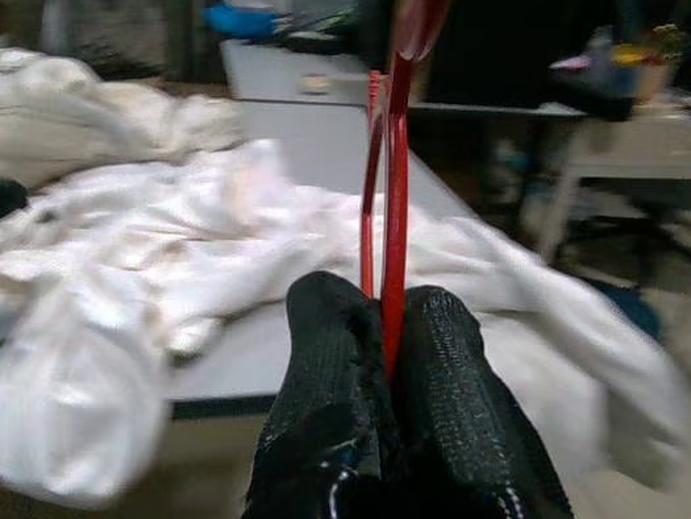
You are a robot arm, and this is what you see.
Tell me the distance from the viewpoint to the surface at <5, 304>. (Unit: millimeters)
The surface at <5, 304> sits about 311mm away.
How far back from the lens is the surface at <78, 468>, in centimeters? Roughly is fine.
26cm, roughly.
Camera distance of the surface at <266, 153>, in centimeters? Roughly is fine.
Roughly 41cm from the viewpoint.
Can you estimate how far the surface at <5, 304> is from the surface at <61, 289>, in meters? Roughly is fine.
Somewhere around 0.04m.
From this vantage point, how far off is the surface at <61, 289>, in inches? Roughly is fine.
I'd estimate 12in.
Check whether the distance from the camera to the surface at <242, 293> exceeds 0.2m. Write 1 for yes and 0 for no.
1
